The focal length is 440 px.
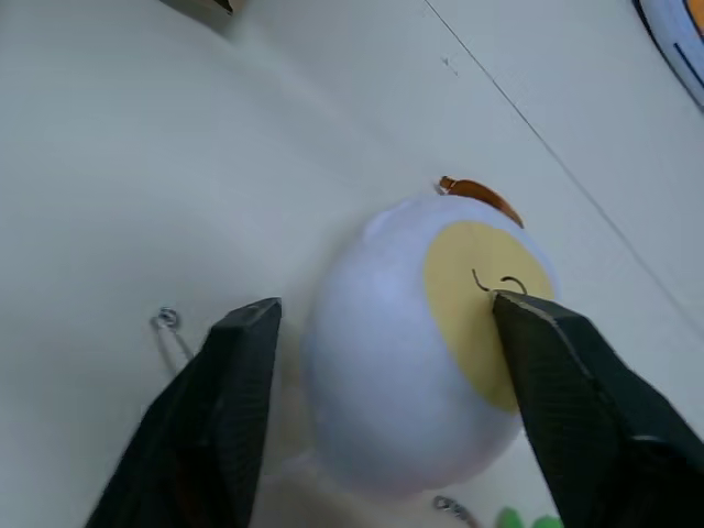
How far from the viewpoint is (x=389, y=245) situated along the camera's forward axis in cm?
10.5

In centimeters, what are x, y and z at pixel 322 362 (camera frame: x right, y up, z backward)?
(-0.6, -2.3, -10.2)

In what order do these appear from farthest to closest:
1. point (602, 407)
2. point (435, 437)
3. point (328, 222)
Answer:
1. point (328, 222)
2. point (435, 437)
3. point (602, 407)

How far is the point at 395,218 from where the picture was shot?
11.5 centimetres

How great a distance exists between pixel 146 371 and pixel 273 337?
3.5 cm

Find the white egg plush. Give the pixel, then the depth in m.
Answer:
(407, 352), 0.092 m

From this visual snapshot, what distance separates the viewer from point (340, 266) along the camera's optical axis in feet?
0.355

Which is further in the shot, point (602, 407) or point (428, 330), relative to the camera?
point (428, 330)

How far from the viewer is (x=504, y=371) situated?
9.6cm

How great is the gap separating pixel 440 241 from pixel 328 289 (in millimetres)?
30

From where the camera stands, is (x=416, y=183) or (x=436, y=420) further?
(x=416, y=183)

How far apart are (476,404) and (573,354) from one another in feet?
0.096

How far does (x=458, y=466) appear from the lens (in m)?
0.092

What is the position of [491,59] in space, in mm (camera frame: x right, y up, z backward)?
(80, 113, -237)

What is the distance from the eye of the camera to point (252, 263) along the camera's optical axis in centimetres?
12.2

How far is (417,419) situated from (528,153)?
0.181 meters

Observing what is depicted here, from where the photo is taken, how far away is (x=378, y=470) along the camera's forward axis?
9.5 centimetres

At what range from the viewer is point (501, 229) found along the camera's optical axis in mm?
121
